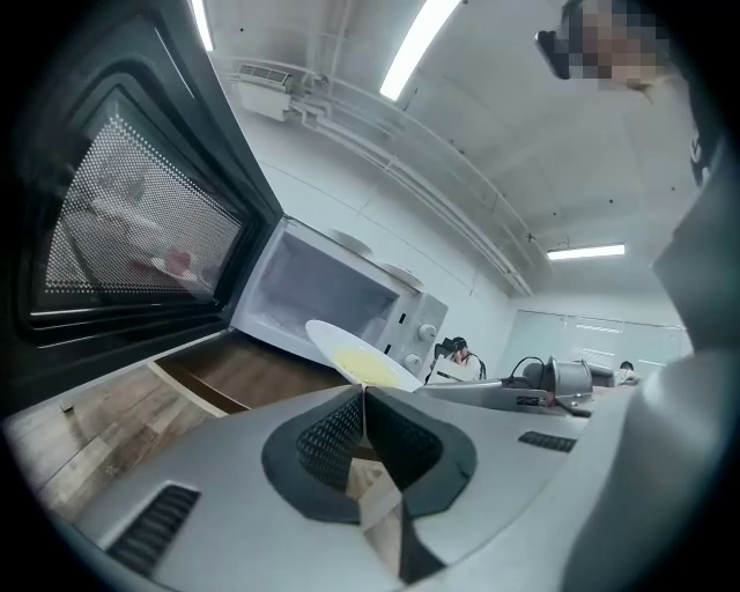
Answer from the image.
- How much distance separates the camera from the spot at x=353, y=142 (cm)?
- From where the picture was taken, the spot at x=353, y=142 is about 184.9 centimeters away.
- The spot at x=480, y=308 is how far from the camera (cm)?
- From the lens, the spot at x=480, y=308 is about 316.3 centimeters away.
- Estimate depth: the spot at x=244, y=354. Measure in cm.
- The spot at x=244, y=354 lies at roughly 25.0 centimeters from the camera.
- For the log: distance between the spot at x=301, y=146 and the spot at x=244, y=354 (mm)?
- Going straight from the spot at x=301, y=146 to the spot at x=244, y=354 covers 3018 millimeters.
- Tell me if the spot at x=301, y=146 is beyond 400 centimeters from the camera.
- no
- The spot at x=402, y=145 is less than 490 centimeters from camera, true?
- yes
